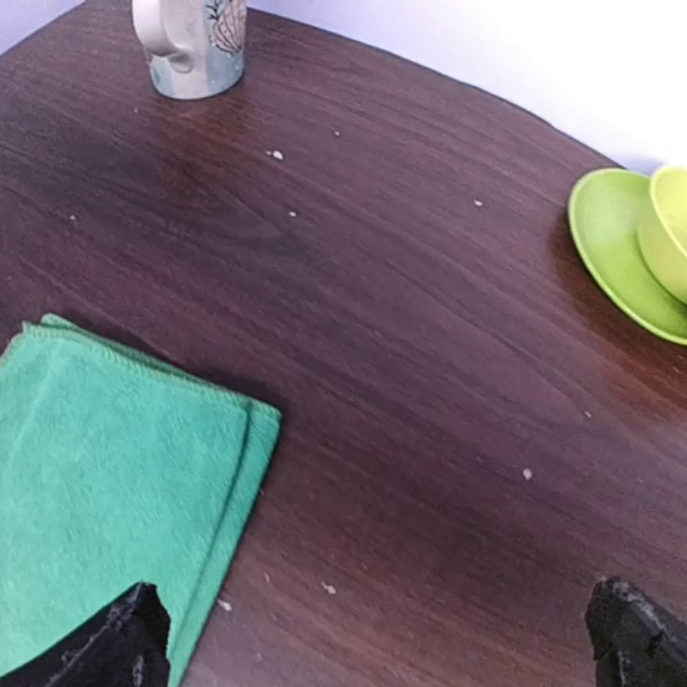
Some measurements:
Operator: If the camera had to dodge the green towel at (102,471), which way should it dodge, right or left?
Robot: right
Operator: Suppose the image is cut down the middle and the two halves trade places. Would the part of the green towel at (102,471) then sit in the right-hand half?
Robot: yes
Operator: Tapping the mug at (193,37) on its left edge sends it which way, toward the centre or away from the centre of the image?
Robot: toward the centre
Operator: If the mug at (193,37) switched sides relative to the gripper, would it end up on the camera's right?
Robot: yes
